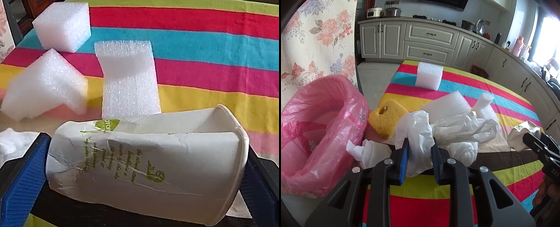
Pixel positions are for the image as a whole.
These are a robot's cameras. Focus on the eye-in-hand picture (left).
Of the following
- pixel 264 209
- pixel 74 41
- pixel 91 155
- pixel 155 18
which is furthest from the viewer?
pixel 155 18

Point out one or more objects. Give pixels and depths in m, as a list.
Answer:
- crushed white paper cup (146,160): 0.105 m

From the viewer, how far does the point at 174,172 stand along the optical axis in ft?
0.34

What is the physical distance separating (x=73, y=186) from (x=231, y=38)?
0.28 metres

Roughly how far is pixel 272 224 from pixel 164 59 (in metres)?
0.25

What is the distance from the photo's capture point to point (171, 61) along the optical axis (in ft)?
0.96

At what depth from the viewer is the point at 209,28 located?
32.6 cm

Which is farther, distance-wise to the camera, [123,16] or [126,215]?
[123,16]

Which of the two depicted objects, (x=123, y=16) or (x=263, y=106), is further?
(x=123, y=16)

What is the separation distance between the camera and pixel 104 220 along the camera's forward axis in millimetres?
186

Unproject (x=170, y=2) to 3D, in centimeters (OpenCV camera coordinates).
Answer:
(5.3, -18.7, 39.0)

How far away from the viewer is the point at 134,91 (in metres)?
0.22

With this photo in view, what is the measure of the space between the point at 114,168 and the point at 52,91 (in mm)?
148

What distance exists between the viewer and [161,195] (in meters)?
0.11

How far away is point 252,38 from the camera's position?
0.979ft

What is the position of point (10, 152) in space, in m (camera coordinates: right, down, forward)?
(-0.107, 0.037, 0.189)

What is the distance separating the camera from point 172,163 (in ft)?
0.33
